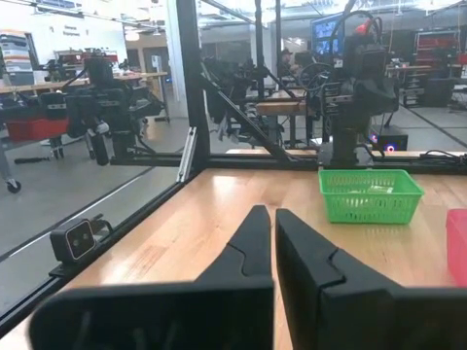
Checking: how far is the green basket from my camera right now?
47.5 cm.
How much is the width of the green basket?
14.0 cm.
